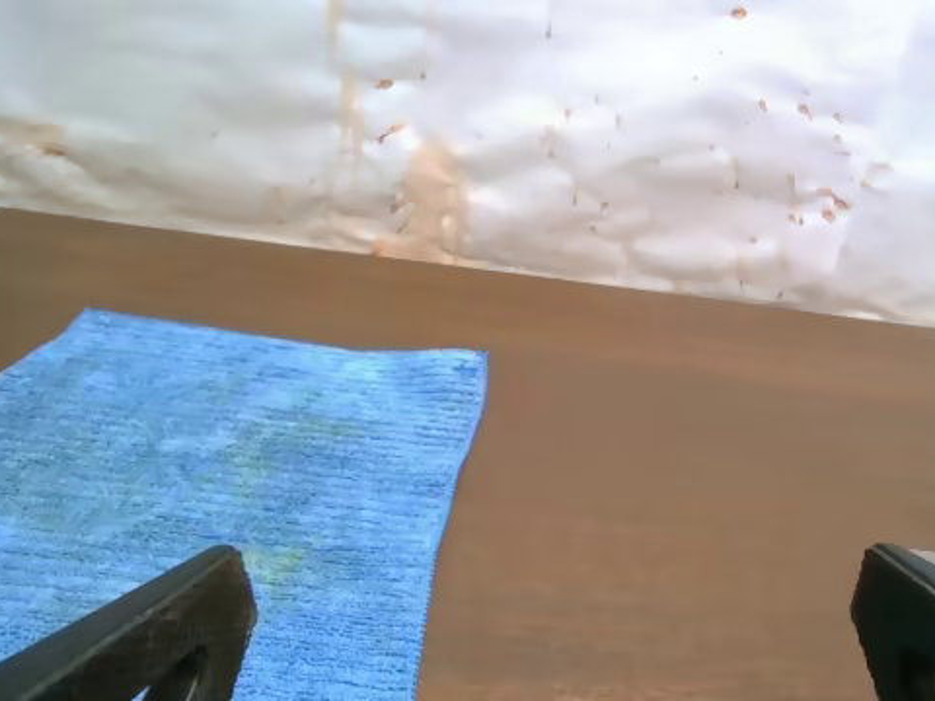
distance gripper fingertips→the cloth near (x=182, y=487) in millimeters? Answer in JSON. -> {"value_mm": 300}
